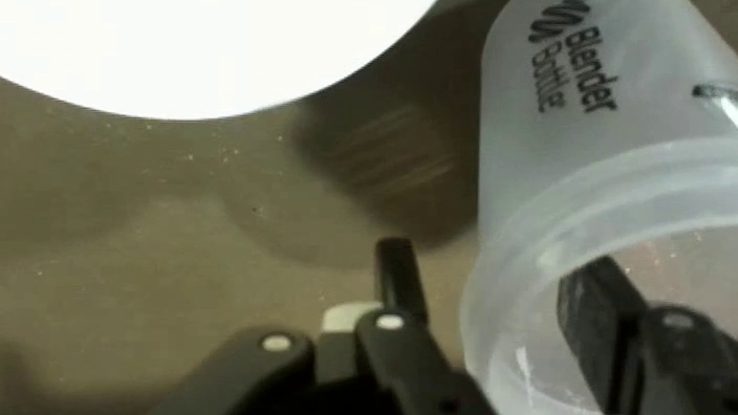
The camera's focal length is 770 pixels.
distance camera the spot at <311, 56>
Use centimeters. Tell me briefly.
Along the camera's viewing axis, the spot at <311, 56> is 18.8cm out.
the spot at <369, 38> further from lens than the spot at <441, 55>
No
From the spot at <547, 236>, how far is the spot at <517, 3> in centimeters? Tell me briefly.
Measured point to point, the spot at <547, 236> and the spot at <517, 3> are 11.6cm apart.
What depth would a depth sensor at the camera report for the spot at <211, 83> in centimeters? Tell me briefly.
In this image, the depth of the spot at <211, 83> is roughly 19.4cm.
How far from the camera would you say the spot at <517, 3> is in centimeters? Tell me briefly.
In this image, the depth of the spot at <517, 3> is roughly 23.7cm.
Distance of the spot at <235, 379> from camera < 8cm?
No
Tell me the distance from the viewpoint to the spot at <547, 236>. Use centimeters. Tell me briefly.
From where the picture was taken, the spot at <547, 236> is about 14.4cm away.
